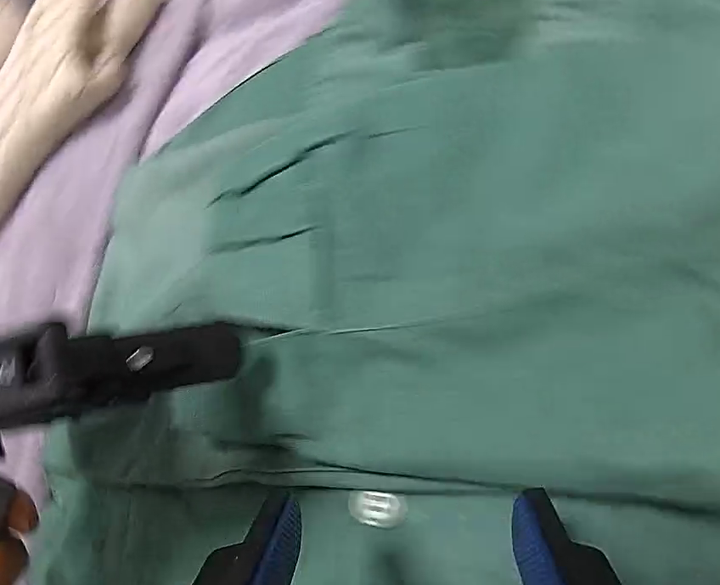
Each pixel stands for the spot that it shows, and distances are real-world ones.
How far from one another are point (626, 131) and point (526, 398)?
10.5 cm

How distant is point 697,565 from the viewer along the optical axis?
0.335 ft

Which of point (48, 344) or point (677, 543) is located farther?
point (48, 344)

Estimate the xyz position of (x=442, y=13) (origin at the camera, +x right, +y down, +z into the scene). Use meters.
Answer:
(0.038, -0.145, 0.238)

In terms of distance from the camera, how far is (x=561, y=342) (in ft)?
0.494

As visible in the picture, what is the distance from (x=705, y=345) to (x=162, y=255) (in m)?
0.265

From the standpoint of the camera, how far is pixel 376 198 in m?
0.215

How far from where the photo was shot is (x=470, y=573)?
133mm

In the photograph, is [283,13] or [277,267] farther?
[283,13]

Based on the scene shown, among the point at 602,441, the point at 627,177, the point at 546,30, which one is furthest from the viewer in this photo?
the point at 546,30

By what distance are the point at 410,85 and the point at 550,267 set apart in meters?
0.114

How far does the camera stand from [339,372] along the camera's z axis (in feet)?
0.615

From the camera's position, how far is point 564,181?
0.174 meters

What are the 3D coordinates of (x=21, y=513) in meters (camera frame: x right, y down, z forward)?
(-0.113, 0.066, 0.133)

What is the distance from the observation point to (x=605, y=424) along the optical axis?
0.133 meters

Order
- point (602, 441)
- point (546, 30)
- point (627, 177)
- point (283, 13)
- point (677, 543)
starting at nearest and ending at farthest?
point (677, 543)
point (602, 441)
point (627, 177)
point (546, 30)
point (283, 13)

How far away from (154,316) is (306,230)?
0.328 feet

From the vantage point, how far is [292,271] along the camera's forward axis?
0.223 metres

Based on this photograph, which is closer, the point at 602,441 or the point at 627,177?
the point at 602,441

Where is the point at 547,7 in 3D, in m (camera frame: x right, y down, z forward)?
(0.082, -0.137, 0.206)

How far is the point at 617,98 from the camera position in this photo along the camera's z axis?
0.172m

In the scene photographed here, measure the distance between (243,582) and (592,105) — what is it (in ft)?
0.626

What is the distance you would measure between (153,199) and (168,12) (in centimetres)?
29.1
